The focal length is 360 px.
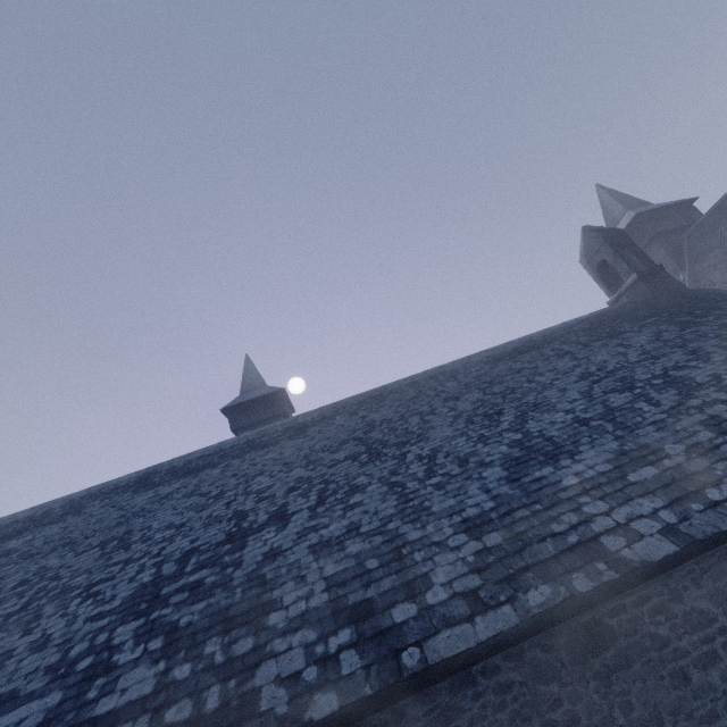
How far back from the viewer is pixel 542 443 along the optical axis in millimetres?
7793

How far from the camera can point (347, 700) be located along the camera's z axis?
431cm

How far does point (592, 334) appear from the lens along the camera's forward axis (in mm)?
12578

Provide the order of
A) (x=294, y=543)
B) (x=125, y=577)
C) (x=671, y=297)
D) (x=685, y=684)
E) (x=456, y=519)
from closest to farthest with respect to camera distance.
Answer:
(x=685, y=684) → (x=456, y=519) → (x=294, y=543) → (x=125, y=577) → (x=671, y=297)

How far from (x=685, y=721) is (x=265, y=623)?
215 inches

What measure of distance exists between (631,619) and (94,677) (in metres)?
7.69

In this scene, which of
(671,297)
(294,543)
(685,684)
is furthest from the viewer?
(671,297)

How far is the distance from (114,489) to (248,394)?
14.0 m

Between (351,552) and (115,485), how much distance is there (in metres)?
9.40

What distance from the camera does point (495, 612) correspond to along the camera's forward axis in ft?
15.8

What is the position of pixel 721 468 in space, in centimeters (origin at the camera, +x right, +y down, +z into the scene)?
(593, 174, 601)

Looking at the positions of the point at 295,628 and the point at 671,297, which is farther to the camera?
the point at 671,297

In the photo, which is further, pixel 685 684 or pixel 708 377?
pixel 708 377

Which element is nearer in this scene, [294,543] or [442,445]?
[294,543]

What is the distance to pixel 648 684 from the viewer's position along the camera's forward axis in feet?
14.6

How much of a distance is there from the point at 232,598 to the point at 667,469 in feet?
25.5

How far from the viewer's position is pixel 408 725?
14.1 ft

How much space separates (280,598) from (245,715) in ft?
5.03

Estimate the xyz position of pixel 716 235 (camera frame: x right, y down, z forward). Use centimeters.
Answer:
(1831, -664, 1888)

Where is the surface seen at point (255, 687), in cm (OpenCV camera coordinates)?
(-141, 422, 473)

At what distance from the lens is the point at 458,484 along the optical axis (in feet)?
23.9

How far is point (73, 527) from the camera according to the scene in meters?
10.2

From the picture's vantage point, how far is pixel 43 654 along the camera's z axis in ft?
20.2
